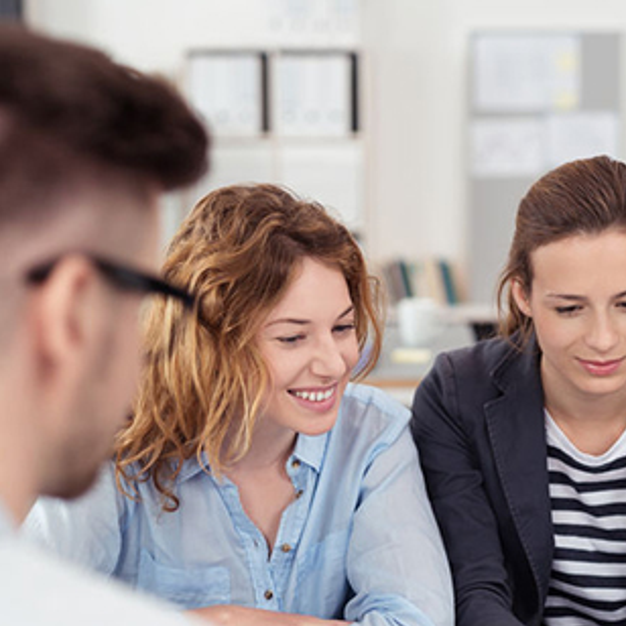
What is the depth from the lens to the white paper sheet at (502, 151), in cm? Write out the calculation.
Edges: (467, 148), (546, 148)
Real size parallel to the image plane ≈ 36.7 cm
Size in the image = 546 − 467 = 79 px
Focal length ≈ 1180 px
Distance from the camera = focal length × real size ÷ size in the image = 1180 × 36.7 ÷ 79 = 548.2 cm
